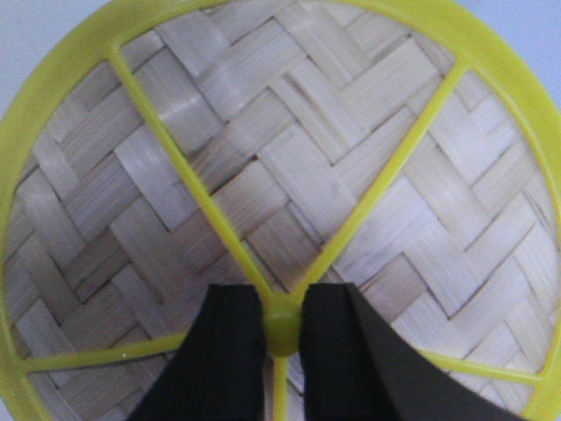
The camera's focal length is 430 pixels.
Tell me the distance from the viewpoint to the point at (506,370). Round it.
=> 0.14 m or so.
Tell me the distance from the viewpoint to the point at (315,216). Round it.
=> 0.13 m or so.
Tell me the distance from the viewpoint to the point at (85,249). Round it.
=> 0.14 m or so.
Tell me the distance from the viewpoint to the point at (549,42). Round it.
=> 0.30 m or so.
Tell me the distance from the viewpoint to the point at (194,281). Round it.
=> 0.13 m or so.
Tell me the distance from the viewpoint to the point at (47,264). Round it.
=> 0.14 m or so.
